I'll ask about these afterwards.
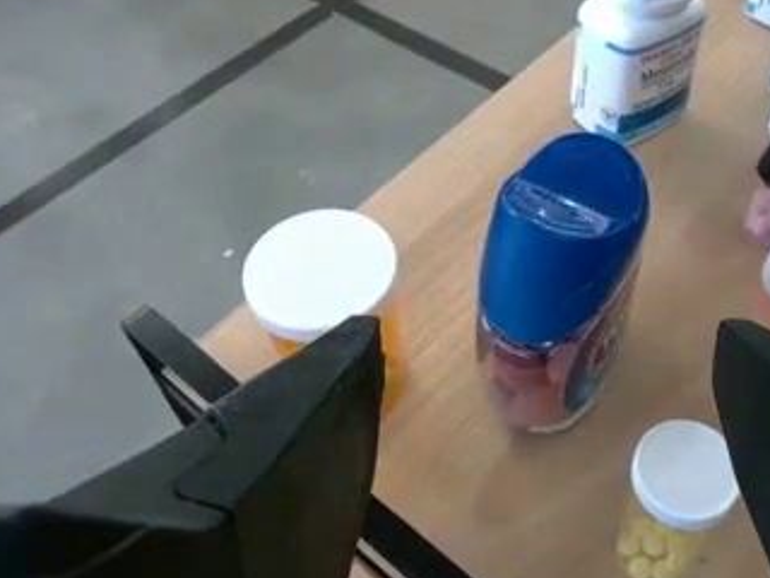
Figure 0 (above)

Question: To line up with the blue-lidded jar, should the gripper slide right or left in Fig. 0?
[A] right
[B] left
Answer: [A] right

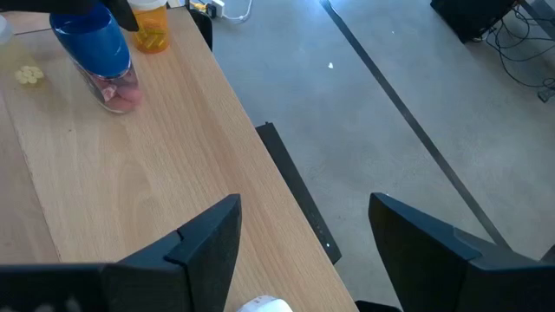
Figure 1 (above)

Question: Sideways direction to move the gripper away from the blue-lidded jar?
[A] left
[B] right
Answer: [B] right

